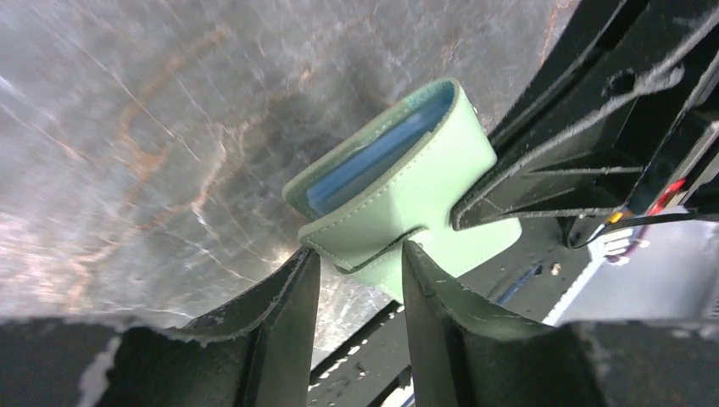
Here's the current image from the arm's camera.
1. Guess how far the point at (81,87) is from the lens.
13.9 cm, roughly.
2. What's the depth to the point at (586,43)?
Somewhere near 13.7 cm.
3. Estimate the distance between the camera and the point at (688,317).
The point at (688,317) sits about 54.4 cm away.
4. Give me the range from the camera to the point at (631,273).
Around 42.4 cm.
